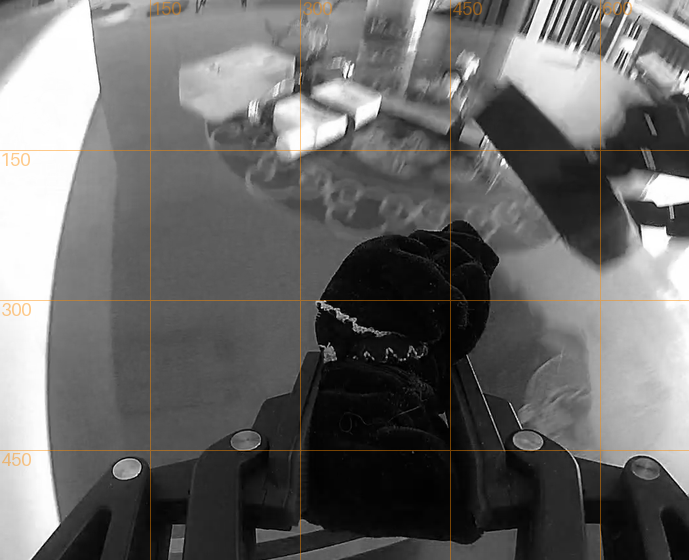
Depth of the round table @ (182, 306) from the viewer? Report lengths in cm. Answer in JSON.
{"answer_cm": 18.8}
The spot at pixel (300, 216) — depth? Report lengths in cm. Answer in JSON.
{"answer_cm": 23.5}
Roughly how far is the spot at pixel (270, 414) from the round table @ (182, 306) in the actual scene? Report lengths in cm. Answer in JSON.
{"answer_cm": 11.4}
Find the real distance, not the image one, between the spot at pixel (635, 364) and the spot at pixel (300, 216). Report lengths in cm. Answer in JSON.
{"answer_cm": 22.4}
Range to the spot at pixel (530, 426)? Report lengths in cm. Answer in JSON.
{"answer_cm": 16.7}
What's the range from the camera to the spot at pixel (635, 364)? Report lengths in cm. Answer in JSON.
{"answer_cm": 19.4}
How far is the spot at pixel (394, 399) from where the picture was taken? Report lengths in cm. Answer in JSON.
{"answer_cm": 9.3}
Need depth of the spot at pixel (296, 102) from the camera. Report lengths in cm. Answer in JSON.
{"answer_cm": 28.4}
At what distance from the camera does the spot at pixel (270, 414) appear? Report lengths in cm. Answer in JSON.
{"answer_cm": 9.3}
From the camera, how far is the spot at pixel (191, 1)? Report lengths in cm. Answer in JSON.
{"answer_cm": 214.5}
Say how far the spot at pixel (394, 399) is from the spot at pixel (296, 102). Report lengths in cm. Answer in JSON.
{"answer_cm": 25.6}
